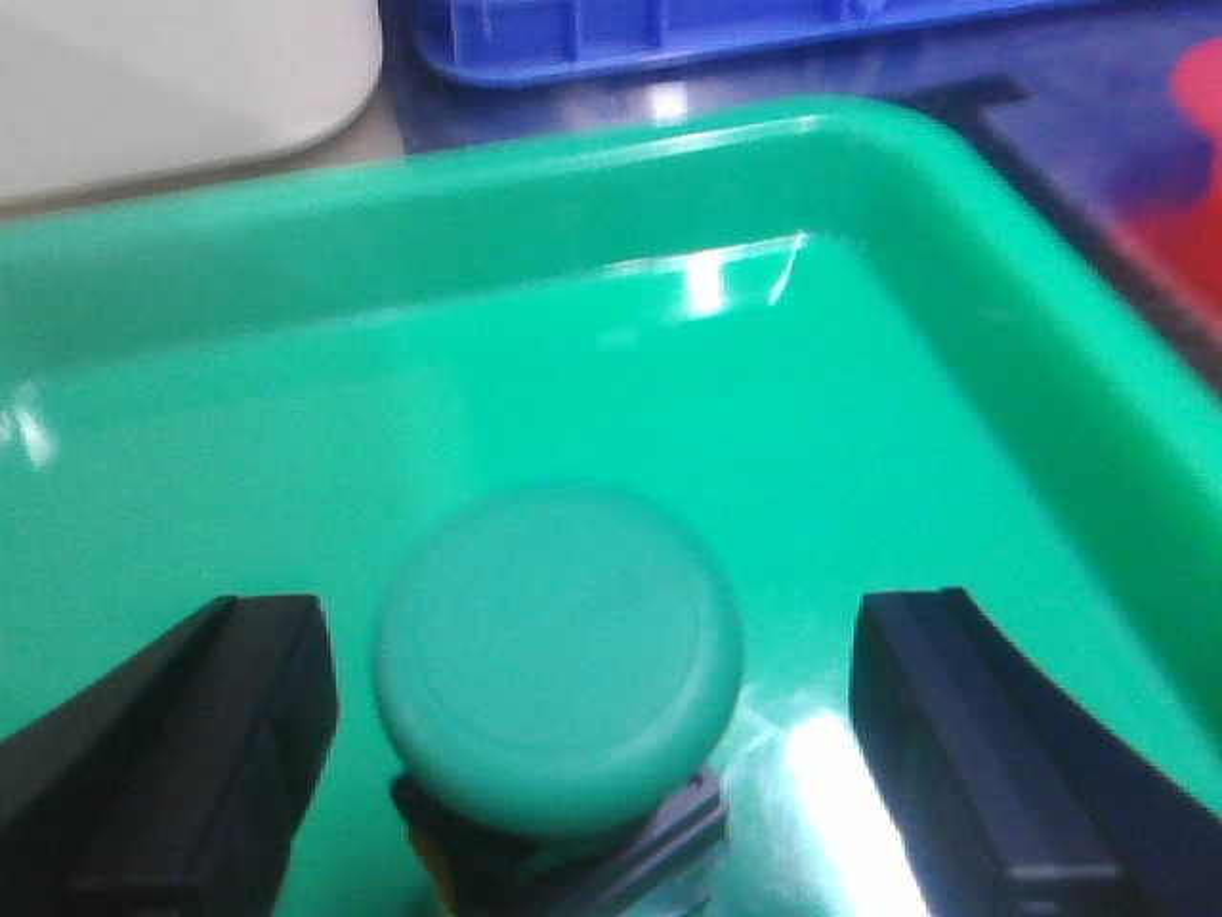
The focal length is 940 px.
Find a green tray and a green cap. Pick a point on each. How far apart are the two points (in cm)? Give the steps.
Green tray: pixel (783, 323), depth ~ 23.7 cm
Green cap: pixel (562, 640), depth ~ 9.6 cm
Offset in the image plane ~ 7.0 cm
Depth offset = 23.7 - 9.6 = 14.1 cm
Straight-line distance = sqrt(offset in the image plane**2 + depth offset**2) = sqrt(7.0**2 + 14.1**2) = 15.7 cm
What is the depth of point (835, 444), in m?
0.210
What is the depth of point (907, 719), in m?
0.088
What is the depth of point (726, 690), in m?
0.093
